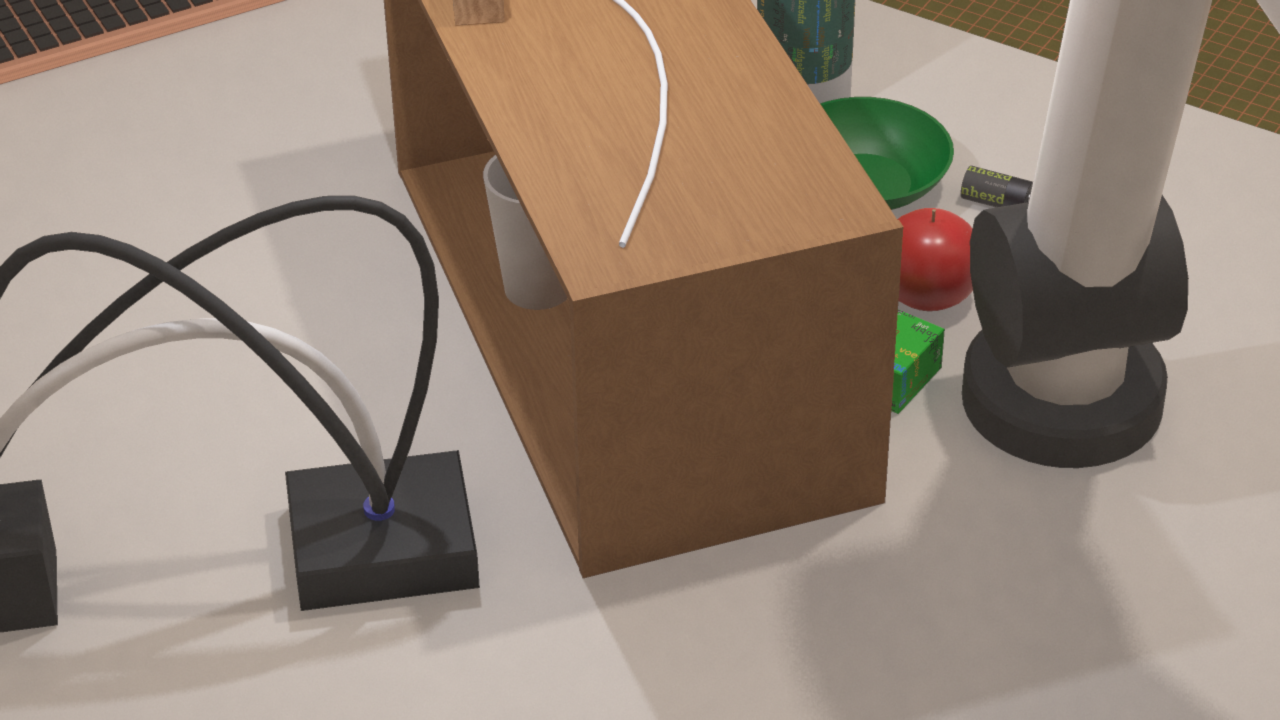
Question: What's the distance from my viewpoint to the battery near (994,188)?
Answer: 2.08 meters

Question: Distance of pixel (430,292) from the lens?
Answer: 1.73 meters

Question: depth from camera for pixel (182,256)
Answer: 1.69 meters

